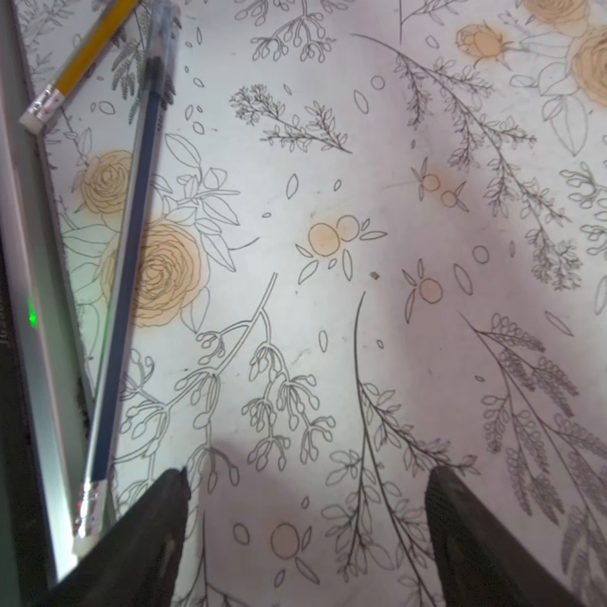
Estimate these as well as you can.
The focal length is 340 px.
Question: How far does the blue pencil sit to either side of the jaws? Tell me briefly.
Answer: 6.8 centimetres to the left or so.

Question: how much do we shift the wrist sideways to center the fingers on the metal rail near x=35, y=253
Tell me briefly.
Answer: Just about 10.5 centimetres to the left.

Question: Suppose you drive the end effector forward by 2.4 centimetres. Would you still come up short of the blue pencil?
Answer: yes

Question: What is the vertical displacement of the blue pencil from the gripper axis in the gripper frame? Tell me briefly.
Answer: Offset is 4.2 centimetres up.

Question: Compute the depth of the metal rail in camera coordinates. Tell me briefly.
Answer: Maybe 13.1 centimetres.

